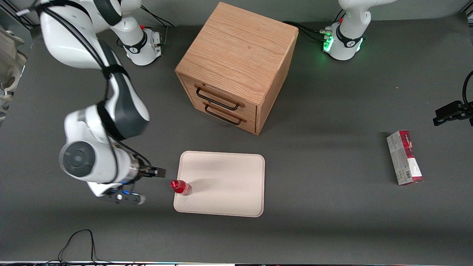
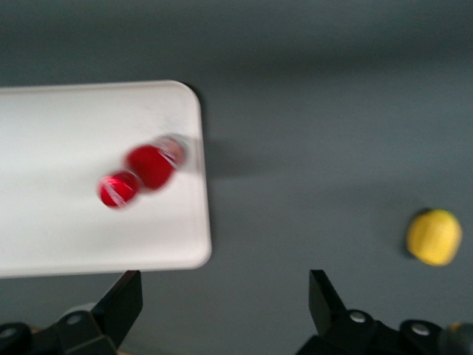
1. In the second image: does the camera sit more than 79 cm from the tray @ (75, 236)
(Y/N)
N
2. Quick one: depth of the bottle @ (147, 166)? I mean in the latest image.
I'd say 25.7 cm.
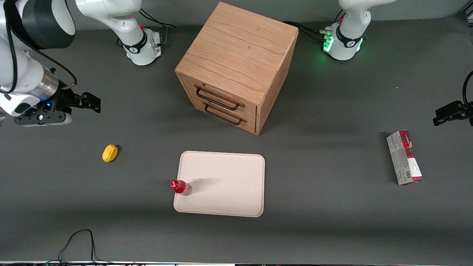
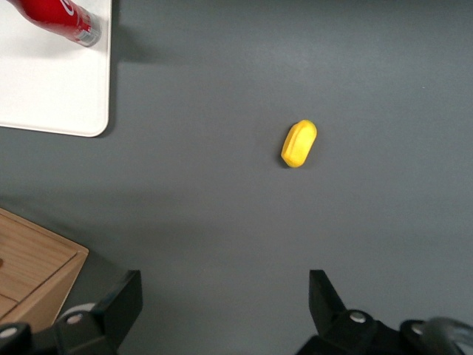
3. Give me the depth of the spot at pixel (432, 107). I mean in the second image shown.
Around 38.5 cm.
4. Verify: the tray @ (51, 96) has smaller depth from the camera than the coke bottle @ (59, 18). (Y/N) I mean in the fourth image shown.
N
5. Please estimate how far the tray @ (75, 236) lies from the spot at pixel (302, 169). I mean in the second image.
About 34.3 cm, straight-line.
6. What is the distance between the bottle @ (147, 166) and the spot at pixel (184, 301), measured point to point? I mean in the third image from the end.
Roughly 27.9 cm.
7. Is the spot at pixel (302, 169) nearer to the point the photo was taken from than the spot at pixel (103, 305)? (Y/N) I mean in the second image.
N
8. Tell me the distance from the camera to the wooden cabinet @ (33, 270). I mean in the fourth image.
The wooden cabinet @ (33, 270) sits about 42.8 cm away.
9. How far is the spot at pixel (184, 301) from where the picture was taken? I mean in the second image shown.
Roughly 44.7 cm.
